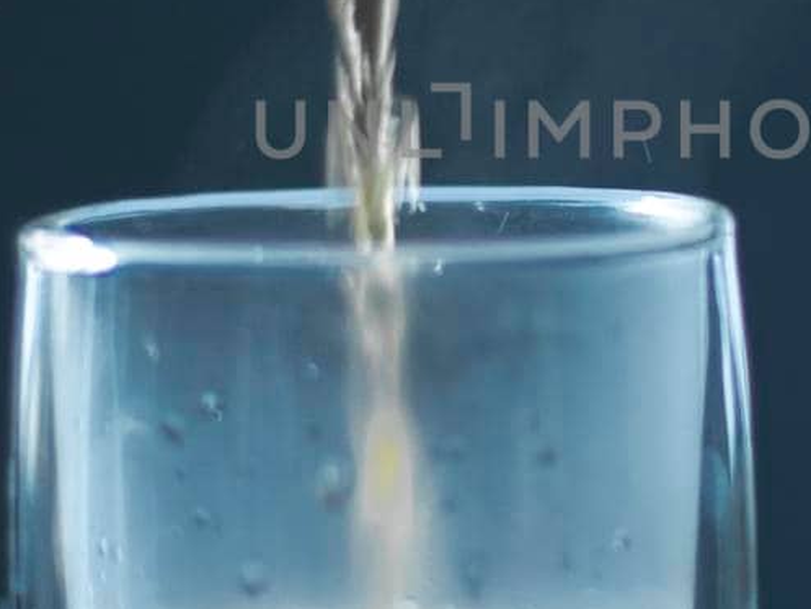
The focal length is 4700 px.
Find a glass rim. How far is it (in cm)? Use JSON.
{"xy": [418, 252], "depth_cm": 53.4}
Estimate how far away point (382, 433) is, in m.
0.54
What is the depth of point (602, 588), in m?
0.55
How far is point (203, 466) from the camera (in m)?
0.54
